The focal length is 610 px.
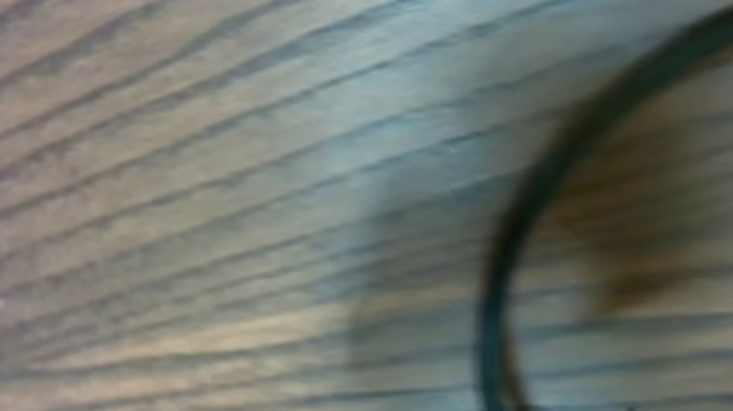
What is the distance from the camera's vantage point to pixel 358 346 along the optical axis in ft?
0.431

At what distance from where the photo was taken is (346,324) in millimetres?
131

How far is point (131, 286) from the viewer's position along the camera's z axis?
5.65 inches

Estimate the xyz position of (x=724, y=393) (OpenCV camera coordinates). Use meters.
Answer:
(0.072, 0.038, 0.112)

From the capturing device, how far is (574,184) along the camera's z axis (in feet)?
0.370

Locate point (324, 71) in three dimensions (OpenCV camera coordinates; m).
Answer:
(-0.008, -0.026, 0.122)

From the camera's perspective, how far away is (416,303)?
126 mm

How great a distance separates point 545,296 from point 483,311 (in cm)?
1.3

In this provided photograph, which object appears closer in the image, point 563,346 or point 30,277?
point 563,346

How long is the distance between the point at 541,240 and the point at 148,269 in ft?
0.284

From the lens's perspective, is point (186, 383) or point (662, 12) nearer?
point (662, 12)

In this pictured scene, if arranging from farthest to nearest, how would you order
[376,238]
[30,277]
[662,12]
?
[30,277]
[376,238]
[662,12]

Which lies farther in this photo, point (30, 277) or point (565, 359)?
point (30, 277)

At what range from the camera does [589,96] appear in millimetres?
109

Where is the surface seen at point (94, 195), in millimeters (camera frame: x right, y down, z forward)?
(-59, -2, 141)

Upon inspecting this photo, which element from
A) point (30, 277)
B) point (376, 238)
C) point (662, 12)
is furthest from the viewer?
point (30, 277)

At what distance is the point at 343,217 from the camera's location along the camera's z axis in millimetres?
127

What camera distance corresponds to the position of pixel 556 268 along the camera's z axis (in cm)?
11.6

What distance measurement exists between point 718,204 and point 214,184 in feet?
0.331

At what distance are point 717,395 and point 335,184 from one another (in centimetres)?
8.9

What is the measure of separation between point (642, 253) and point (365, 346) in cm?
6.1

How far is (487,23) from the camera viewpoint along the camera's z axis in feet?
0.367

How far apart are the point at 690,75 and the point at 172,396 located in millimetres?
131
